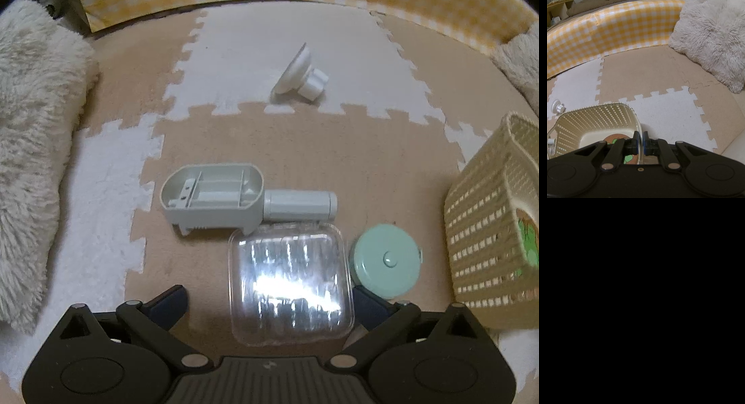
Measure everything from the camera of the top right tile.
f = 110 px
<question>Report the depth difference of the yellow checked bumper at (602, 33) with respect to the spot at pixel (598, 152).
(A) 178 mm
(B) 318 mm</question>
<answer>(B) 318 mm</answer>
<question>please estimate depth for the white knob at (557, 107)
(A) 126 mm
(B) 303 mm
(C) 195 mm
(D) 470 mm</question>
<answer>(B) 303 mm</answer>
<question>From this vantage point, how far off is the cream lattice basket at (596, 120)?
(A) 234 mm
(B) 44 mm
(C) 134 mm
(D) 77 mm</question>
<answer>(A) 234 mm</answer>
<question>Depth check: which is nearer the camera, the spot at pixel (602, 50) or the spot at pixel (645, 96)?
(A) the spot at pixel (602, 50)
(B) the spot at pixel (645, 96)</question>
<answer>(B) the spot at pixel (645, 96)</answer>
<question>For this image, determine the depth of the spot at pixel (582, 73).
(A) 65 mm
(B) 441 mm
(C) 233 mm
(D) 123 mm</question>
<answer>(B) 441 mm</answer>
<question>From the camera, how far is the spot at pixel (664, 84)?
(A) 342 mm
(B) 183 mm</question>
<answer>(A) 342 mm</answer>
